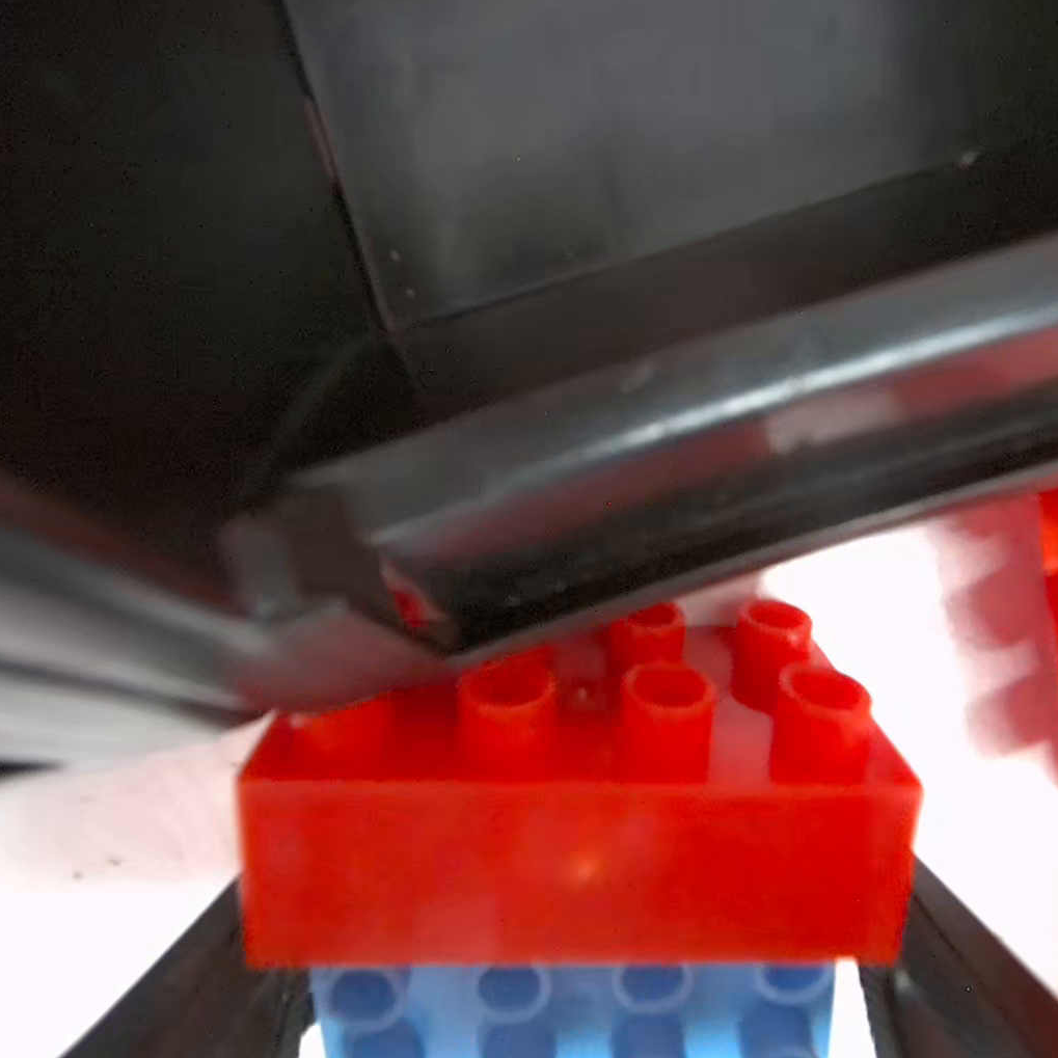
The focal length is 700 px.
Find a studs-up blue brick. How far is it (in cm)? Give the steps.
Pixel: (498, 1037)
Edges: (324, 1036), (828, 1036)
Span in the image = 828 - 324 = 504 px
Physical span ≈ 5.7 cm
Distance = focal length × physical span / span in the image = 700 × 5.7 / 504 = 7.9 cm
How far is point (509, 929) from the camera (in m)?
0.066
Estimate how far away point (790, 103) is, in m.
0.075
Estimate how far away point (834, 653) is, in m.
0.097
